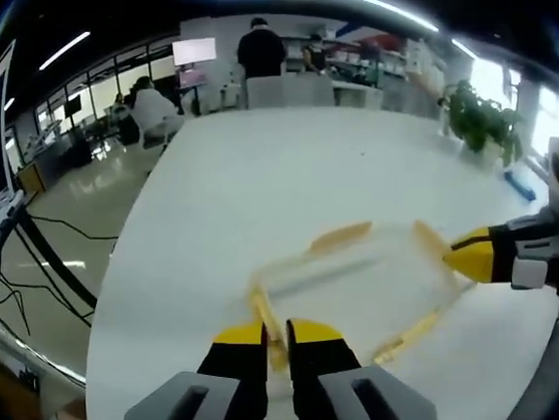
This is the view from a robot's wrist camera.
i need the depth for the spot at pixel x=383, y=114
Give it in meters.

Approximately 0.94 meters.

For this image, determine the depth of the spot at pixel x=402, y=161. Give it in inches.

Approximately 18 inches.

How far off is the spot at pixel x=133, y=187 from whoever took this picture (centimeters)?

Approximately 192 centimeters.

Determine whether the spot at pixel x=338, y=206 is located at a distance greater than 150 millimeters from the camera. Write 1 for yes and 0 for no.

1

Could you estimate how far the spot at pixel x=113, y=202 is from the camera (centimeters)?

Approximately 173 centimeters.

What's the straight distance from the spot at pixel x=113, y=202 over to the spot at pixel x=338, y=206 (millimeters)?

Approximately 2309 millimeters.

